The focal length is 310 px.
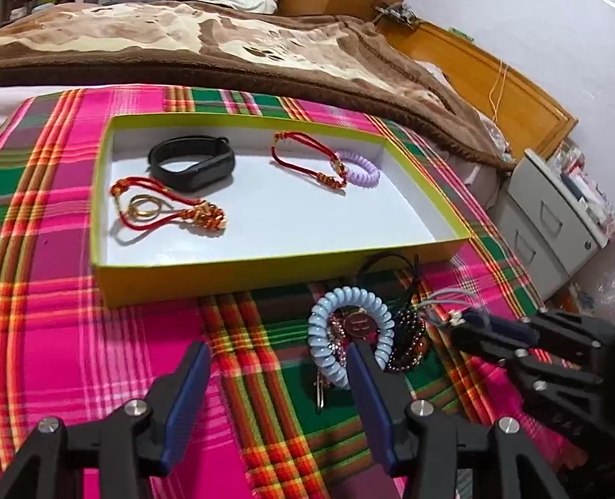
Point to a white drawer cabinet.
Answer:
[550,228]

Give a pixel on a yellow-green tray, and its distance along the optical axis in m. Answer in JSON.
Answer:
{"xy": [231, 273], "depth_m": 0.148}

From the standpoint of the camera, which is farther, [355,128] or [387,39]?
[387,39]

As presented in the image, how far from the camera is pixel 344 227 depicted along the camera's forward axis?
0.24 metres

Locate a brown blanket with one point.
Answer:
[180,45]

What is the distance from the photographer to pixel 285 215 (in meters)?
0.22

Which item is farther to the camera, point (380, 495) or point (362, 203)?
point (362, 203)

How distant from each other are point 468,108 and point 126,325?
1275 mm

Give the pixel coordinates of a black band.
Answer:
[193,163]

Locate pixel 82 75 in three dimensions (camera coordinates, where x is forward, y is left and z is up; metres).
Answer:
(0.338, 0.343, 0.285)

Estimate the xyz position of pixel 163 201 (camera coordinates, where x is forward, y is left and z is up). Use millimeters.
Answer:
(188, 94, 33)

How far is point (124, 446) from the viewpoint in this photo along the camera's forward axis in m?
0.05

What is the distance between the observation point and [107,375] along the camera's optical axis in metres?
0.11

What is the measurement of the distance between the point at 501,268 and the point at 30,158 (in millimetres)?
478

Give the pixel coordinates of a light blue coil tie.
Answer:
[350,334]

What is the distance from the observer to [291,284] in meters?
0.19

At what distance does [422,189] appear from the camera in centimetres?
29.5

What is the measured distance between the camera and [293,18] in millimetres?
1515

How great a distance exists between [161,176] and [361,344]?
0.17 m

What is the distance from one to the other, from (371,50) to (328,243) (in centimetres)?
148.9

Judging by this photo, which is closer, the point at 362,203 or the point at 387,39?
the point at 362,203

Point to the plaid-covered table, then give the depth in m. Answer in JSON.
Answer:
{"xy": [28, 349], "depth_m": 0.097}

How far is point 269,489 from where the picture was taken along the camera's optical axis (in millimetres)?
106
